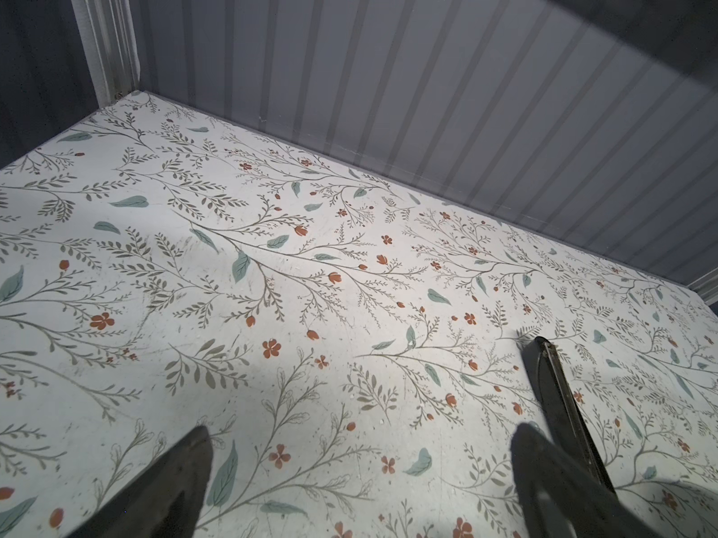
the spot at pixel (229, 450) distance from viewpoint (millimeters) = 209
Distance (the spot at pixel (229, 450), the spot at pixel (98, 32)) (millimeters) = 534
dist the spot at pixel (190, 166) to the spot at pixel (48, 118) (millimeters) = 194
